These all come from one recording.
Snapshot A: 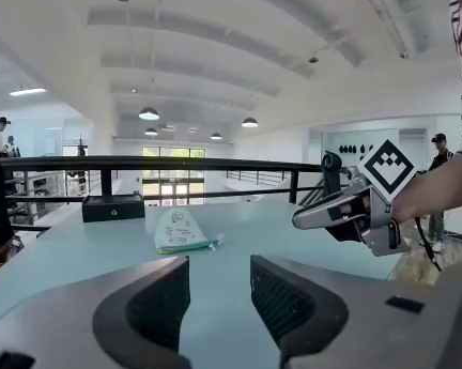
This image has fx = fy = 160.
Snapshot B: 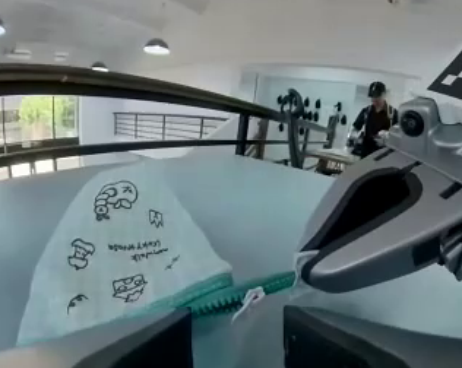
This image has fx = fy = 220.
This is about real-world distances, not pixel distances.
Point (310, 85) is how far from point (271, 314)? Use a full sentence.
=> Point (310, 85) lies at a distance from point (271, 314) of about 6.10 m.
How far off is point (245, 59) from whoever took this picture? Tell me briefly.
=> Point (245, 59) lies at roughly 4.64 m from the camera.
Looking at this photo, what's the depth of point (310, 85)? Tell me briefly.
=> Point (310, 85) is at a depth of 5.27 m.
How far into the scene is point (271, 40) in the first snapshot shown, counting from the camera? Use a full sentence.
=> Point (271, 40) in the first snapshot shown appears at a camera distance of 2.90 m.
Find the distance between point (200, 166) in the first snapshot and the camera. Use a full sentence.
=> Relative to the camera, point (200, 166) in the first snapshot sits at a depth of 0.98 m.
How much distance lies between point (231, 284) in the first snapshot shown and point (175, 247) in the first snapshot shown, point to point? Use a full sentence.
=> The distance of point (231, 284) in the first snapshot shown from point (175, 247) in the first snapshot shown is about 0.18 m.
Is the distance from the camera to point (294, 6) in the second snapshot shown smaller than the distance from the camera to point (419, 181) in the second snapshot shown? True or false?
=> False.
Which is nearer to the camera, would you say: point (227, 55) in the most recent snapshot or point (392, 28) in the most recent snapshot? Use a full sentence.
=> Out of point (227, 55) in the most recent snapshot and point (392, 28) in the most recent snapshot, closest to the camera is point (392, 28) in the most recent snapshot.
